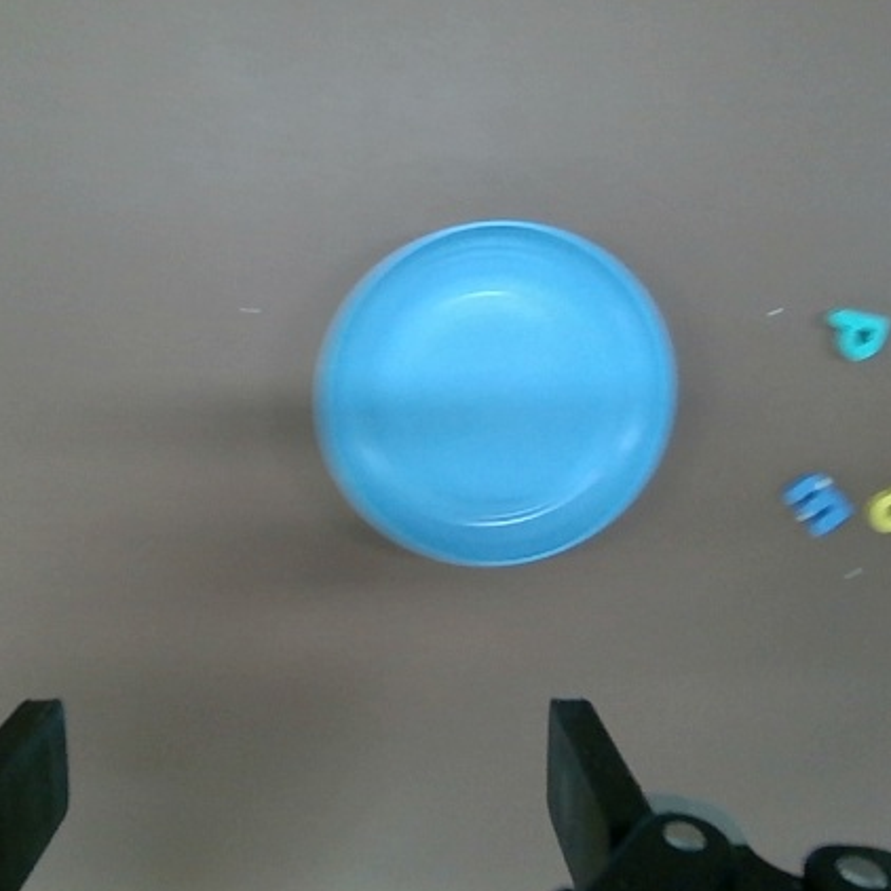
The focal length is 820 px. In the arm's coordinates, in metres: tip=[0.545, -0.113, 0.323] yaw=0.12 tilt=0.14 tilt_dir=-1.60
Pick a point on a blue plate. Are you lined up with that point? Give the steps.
Blue plate: at (497, 387)
Where the gripper would land: (354, 390)
Offset right in the picture: about 0.082 m
Offset up in the picture: about -0.002 m
Picture right, in the arm's axes = (cos(yaw), sin(yaw)) = (cos(0.12), sin(0.12)) = (0.993, 0.120)
Picture up, in the arm's axes = (-sin(yaw), cos(yaw)) = (-0.120, 0.993)
Move = offset right * picture right + offset up * picture up = 0.082 * (0.993, 0.120) + (-0.002) * (-0.120, 0.993) = (0.082, 0.008) m
Target = tip + move = (0.545, -0.113) + (0.082, 0.008) = (0.627, -0.105) m
Distance to move = sqrt(0.082^2 + 0.008^2) = 0.082 m
Lined up (within 0.02 m)? 0.082 >= 0.02, so no
